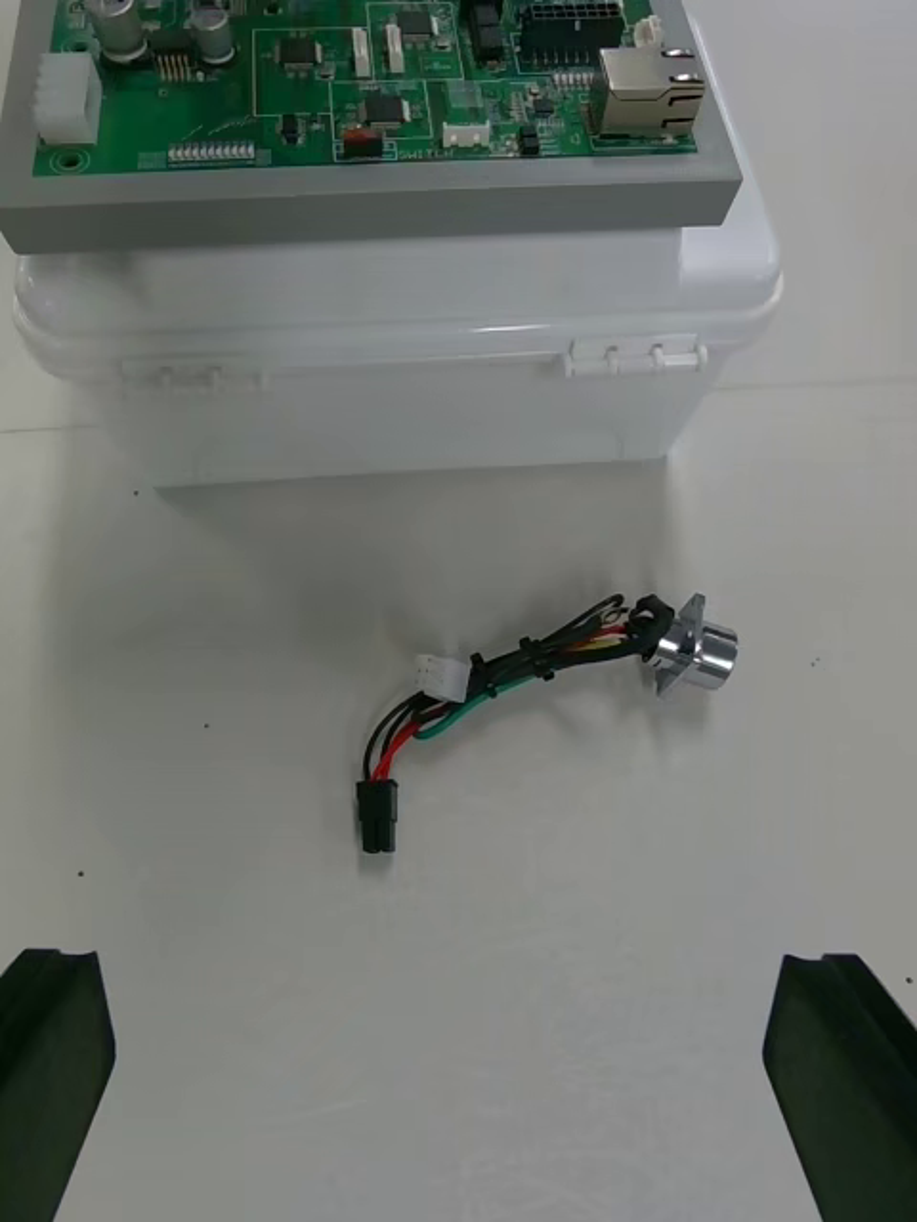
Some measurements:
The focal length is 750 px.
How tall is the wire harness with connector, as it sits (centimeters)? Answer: It stands 4.2 centimetres high.
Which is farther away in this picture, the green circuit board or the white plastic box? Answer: The white plastic box is the more distant one.
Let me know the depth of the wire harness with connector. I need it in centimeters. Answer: 28.2 centimetres.
